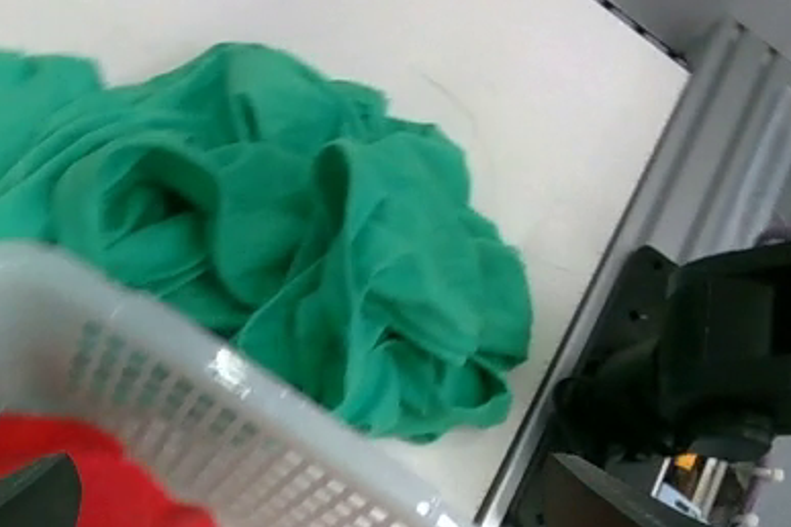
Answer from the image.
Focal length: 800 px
How should the gripper move sideways to line up with the green cloth at pixel (240, 184): to the left or to the right?
Answer: left
Would a 30 centimetres forward shift leave the gripper's fingertips beyond the green cloth at pixel (240, 184)? Yes or no?
Answer: yes
